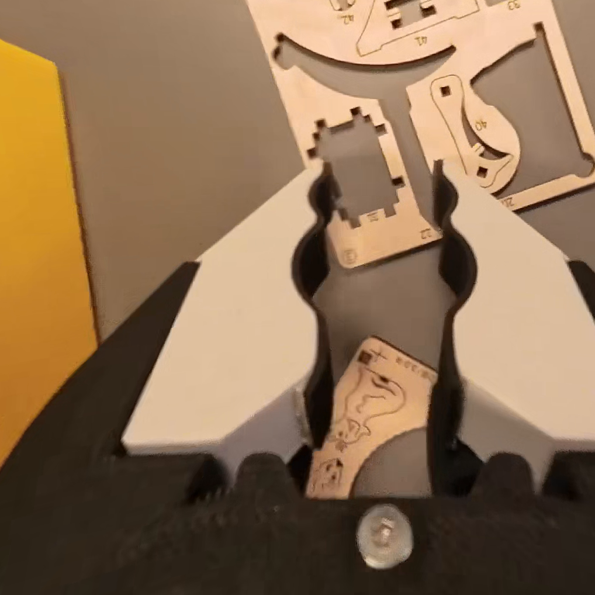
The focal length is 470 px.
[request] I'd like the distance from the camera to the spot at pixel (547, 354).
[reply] Roughly 72 mm from the viewpoint.
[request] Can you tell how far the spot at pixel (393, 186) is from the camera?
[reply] The depth is 150 mm.
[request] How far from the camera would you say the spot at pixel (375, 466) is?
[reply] Somewhere near 179 mm.
